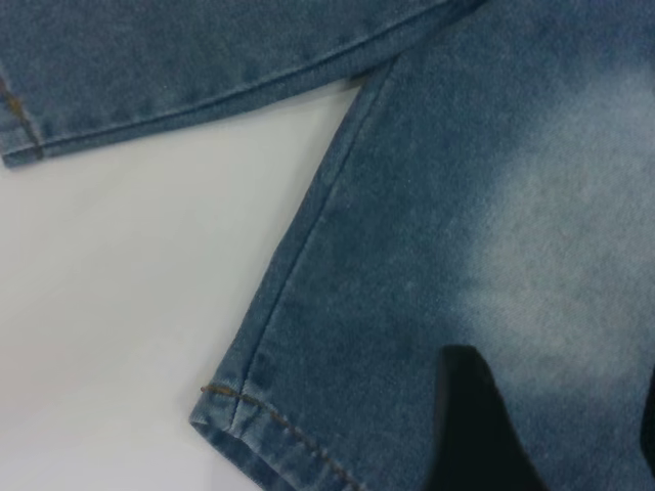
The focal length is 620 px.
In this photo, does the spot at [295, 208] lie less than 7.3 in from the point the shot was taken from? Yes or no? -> no
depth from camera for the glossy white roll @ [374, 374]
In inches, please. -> I'd need a view that shows the glossy white roll, and this one doesn't.
